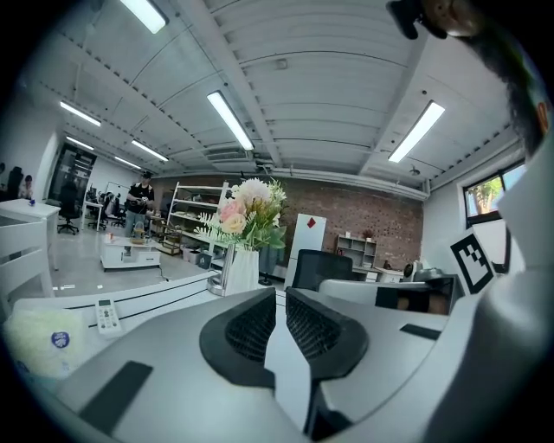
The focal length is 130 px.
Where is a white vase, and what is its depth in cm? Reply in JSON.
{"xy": [245, 268], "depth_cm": 25.4}
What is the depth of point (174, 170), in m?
4.001
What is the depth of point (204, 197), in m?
3.493
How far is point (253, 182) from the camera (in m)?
0.240
